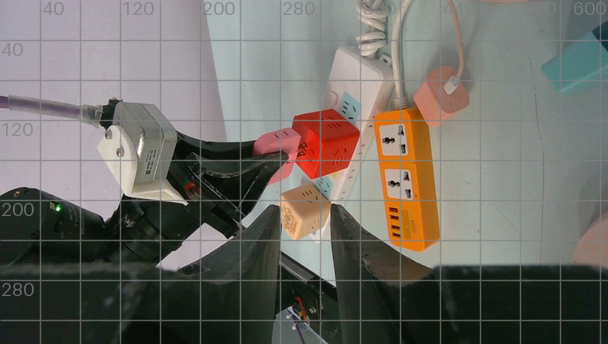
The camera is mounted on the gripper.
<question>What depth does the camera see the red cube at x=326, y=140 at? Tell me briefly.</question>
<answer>34.4 centimeters from the camera.</answer>
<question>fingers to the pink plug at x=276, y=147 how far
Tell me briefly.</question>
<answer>18.0 centimeters from the fingertips.</answer>
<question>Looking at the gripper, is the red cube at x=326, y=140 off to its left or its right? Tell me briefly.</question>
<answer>My answer: right.</answer>
